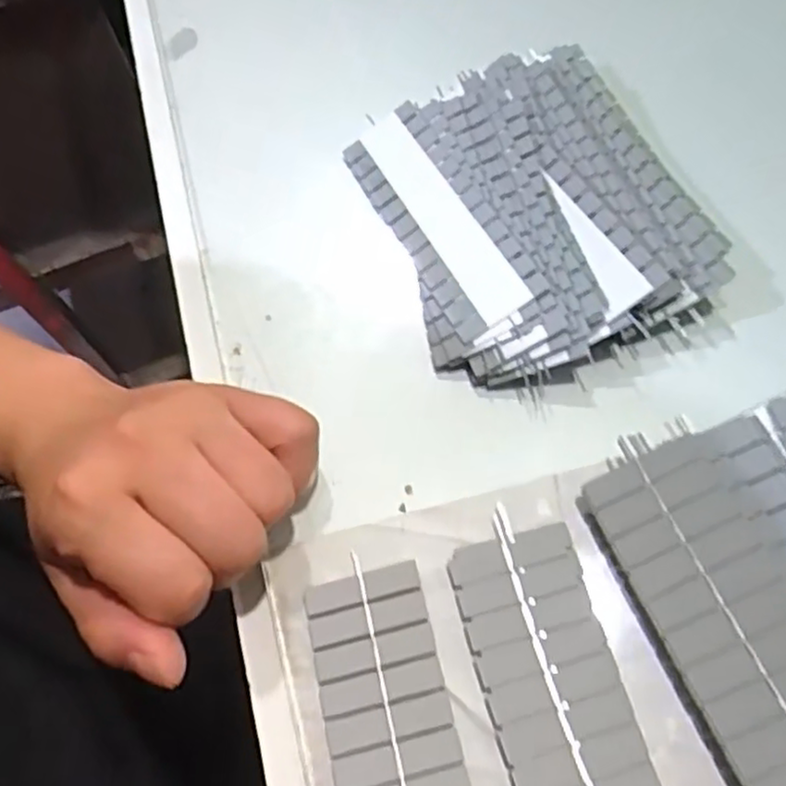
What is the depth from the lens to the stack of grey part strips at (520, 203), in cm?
29.1
